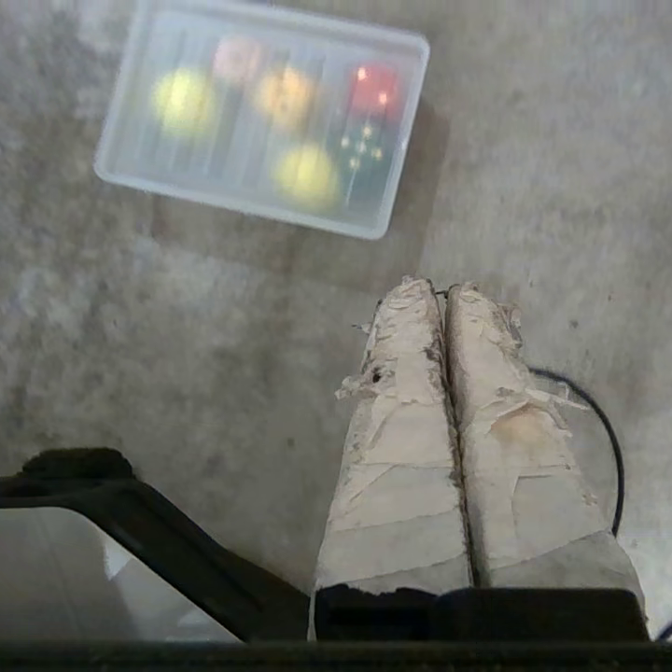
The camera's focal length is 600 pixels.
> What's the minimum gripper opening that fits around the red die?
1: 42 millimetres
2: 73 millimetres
1: 42 millimetres
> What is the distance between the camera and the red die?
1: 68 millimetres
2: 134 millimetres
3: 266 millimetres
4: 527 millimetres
4: 527 millimetres
